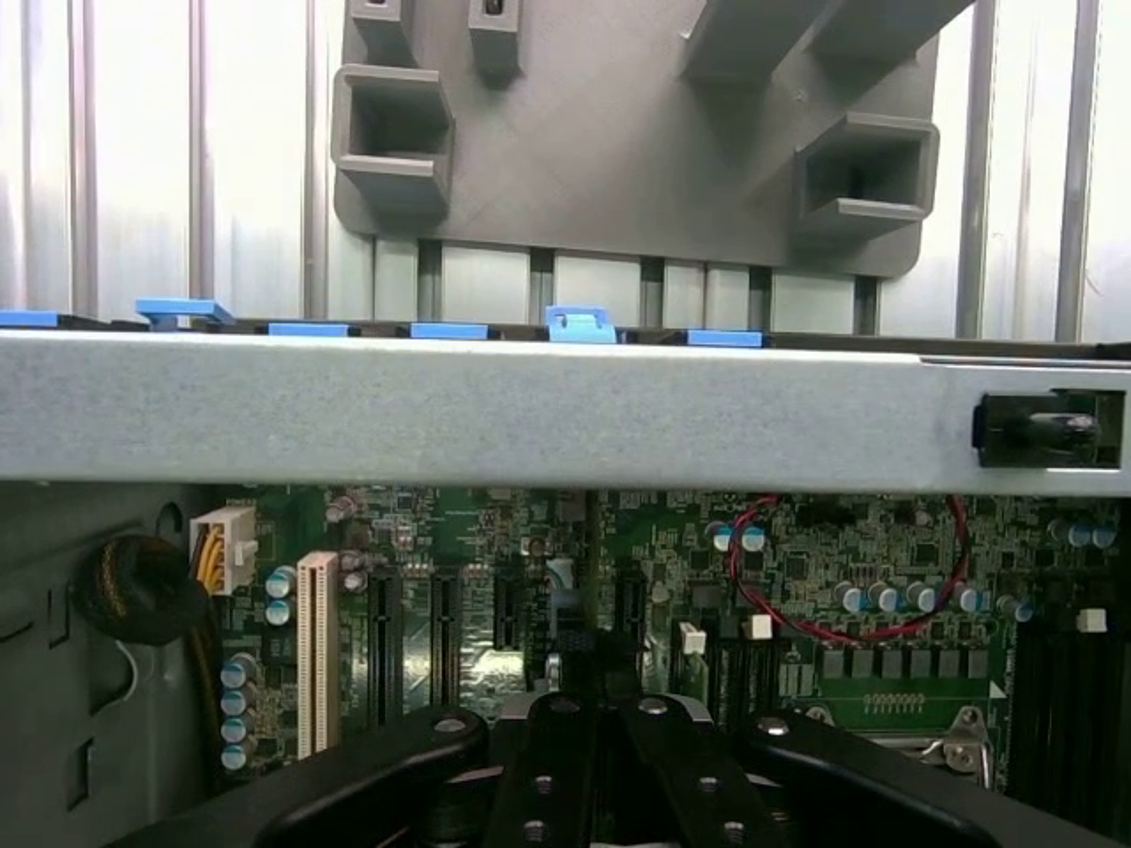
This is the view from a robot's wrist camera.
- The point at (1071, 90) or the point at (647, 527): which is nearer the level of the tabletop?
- The point at (1071, 90)
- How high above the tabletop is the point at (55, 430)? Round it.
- 0.17 m
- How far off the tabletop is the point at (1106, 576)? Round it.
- 0.02 m
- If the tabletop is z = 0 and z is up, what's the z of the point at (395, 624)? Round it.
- 0.02 m
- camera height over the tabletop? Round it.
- 0.25 m
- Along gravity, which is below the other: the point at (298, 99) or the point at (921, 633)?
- The point at (298, 99)
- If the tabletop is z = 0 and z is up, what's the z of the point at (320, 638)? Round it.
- 0.03 m
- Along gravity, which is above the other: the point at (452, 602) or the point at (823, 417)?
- The point at (823, 417)
